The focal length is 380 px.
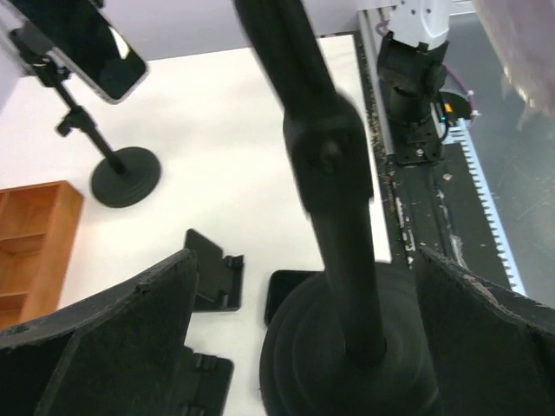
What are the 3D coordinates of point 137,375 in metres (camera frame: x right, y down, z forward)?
(-0.036, 0.043, 0.098)

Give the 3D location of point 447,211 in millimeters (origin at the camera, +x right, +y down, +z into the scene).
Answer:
(230, 4, 486)

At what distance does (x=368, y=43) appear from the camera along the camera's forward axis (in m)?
0.698

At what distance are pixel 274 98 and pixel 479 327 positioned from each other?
620mm

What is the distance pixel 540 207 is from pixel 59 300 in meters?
0.656

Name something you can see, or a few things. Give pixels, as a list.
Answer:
- stand (343, 347)

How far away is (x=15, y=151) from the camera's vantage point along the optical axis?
710 millimetres

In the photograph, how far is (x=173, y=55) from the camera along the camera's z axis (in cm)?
84.0

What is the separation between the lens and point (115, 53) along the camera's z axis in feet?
1.392

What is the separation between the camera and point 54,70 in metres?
0.439

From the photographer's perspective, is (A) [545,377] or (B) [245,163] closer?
(A) [545,377]

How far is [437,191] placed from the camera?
0.504 meters

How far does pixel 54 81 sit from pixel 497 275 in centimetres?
56.6

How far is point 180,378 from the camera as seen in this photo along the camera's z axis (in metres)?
0.396

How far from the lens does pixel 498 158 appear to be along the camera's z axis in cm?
51.5

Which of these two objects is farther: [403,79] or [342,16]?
[342,16]

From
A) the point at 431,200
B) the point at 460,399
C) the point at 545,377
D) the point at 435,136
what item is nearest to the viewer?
the point at 545,377

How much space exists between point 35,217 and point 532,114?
30.88 inches
